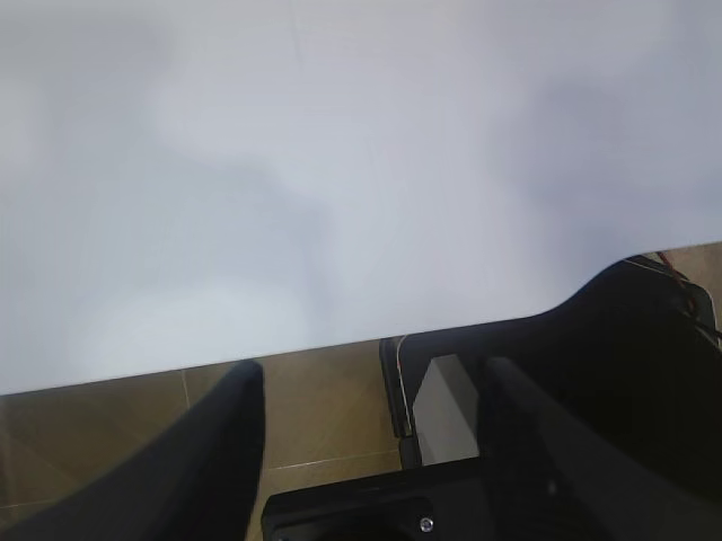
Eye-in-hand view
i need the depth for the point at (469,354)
85.7 cm
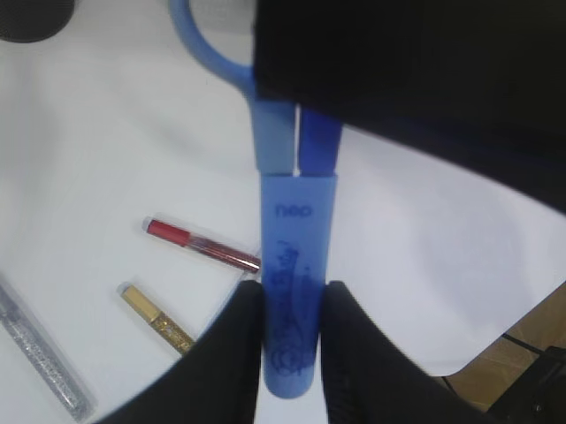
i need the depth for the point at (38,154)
33.4 cm
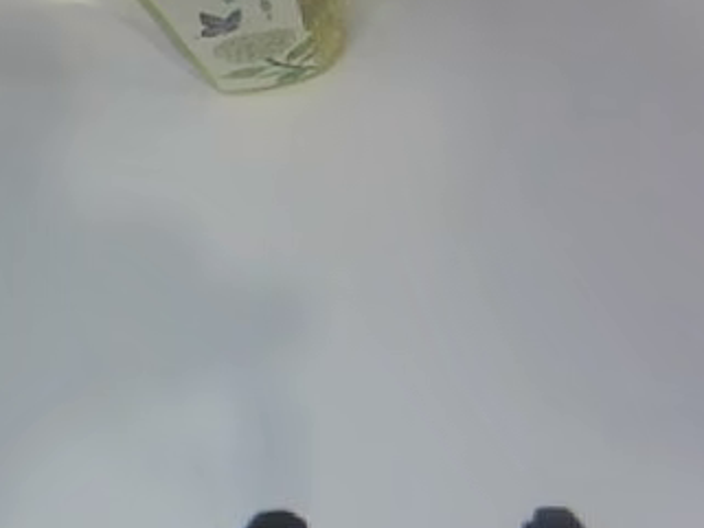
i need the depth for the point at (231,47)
36.9 cm
